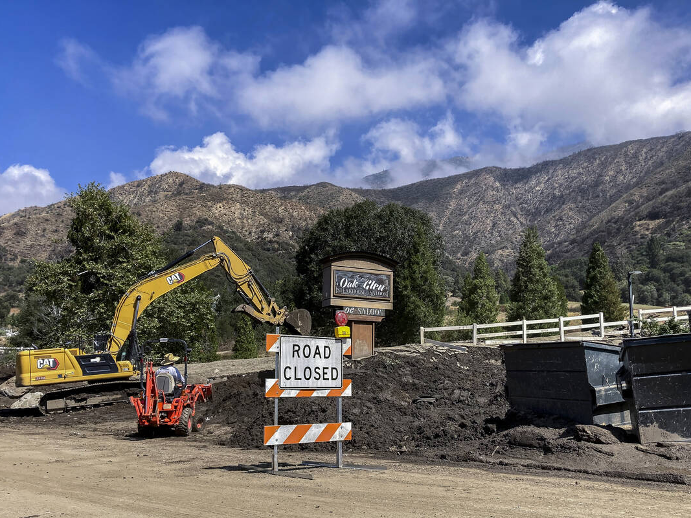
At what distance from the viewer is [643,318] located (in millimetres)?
32199

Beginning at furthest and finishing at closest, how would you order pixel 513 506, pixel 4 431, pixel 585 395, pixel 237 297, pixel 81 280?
pixel 237 297 > pixel 81 280 > pixel 4 431 > pixel 585 395 > pixel 513 506

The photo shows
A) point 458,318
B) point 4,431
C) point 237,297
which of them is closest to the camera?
point 4,431

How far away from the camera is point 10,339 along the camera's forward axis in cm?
5642

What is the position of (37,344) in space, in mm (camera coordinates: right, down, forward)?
(-20394, 5654, 42445)

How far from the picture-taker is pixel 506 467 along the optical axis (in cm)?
943

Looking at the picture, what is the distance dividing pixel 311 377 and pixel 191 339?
27.5 m

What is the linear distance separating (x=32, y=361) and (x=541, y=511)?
54.7ft

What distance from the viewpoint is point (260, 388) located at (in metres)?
19.3

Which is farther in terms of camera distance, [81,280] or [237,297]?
[237,297]

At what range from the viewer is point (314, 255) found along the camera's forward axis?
53.1m

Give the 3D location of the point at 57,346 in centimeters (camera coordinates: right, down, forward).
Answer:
(-1465, 448, 3258)

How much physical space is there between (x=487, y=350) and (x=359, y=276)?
20.3ft

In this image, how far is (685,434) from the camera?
9070 mm

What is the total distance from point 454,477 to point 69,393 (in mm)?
16993

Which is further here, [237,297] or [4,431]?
[237,297]

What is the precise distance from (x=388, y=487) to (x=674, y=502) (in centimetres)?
322

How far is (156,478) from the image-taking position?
351 inches

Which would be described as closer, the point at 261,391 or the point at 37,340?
the point at 261,391

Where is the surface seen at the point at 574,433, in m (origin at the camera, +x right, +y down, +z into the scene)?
(3.59, 2.73, 9.81)

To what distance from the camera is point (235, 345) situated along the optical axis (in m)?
47.8

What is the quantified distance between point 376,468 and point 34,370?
1326cm

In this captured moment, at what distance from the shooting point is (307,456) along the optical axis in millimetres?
11348
